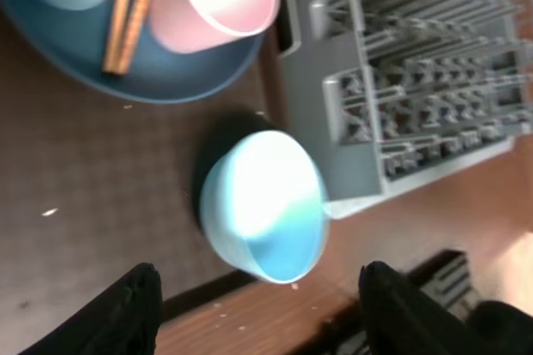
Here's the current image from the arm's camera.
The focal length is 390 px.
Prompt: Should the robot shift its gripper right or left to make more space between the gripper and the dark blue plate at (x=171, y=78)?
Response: right

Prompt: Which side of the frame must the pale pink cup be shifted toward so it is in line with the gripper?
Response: right

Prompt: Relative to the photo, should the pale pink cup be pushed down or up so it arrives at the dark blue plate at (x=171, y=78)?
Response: down

